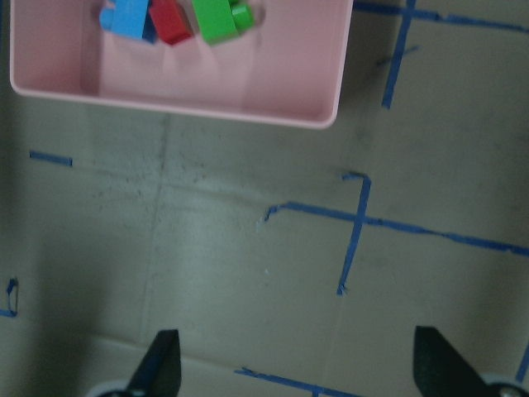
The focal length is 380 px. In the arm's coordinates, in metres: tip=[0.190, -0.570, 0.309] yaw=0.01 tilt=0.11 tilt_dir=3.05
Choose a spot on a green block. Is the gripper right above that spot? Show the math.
Green block: pixel (223, 18)
Going straight down, the gripper lands at: (305, 219)
Error right in the picture ≈ -0.082 m
Error up in the picture ≈ 0.224 m
Picture right, in the arm's axes = (cos(yaw), sin(yaw)) = (cos(0.01), sin(0.01)) = (1.000, 0.010)
Picture up, in the arm's axes = (-sin(yaw), cos(yaw)) = (-0.010, 1.000)
Move = error right * picture right + error up * picture up = -0.082 * (1.000, 0.010) + 0.224 * (-0.010, 1.000) = (-0.084, 0.223) m
Goal = tip + move = (0.190, -0.570) + (-0.084, 0.223) = (0.106, -0.347) m
Length of the move = sqrt((-0.084)^2 + 0.223^2) = 0.238 m
Lined up (within 0.02 m)? 0.238 >= 0.02, so no
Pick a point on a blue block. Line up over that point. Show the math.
Blue block: pixel (127, 20)
Going straight down, the gripper lands at: (305, 219)
Error right in the picture ≈ -0.188 m
Error up in the picture ≈ 0.230 m
Picture right, in the arm's axes = (cos(yaw), sin(yaw)) = (cos(0.01), sin(0.01)) = (1.000, 0.010)
Picture up, in the arm's axes = (-sin(yaw), cos(yaw)) = (-0.010, 1.000)
Move = error right * picture right + error up * picture up = -0.188 * (1.000, 0.010) + 0.230 * (-0.010, 1.000) = (-0.190, 0.228) m
Goal = tip + move = (0.190, -0.570) + (-0.190, 0.228) = (0.000, -0.342) m
Length of the move = sqrt((-0.190)^2 + 0.228^2) = 0.297 m
Lined up to begin with (within 0.02 m)? 0.297 >= 0.02, so no
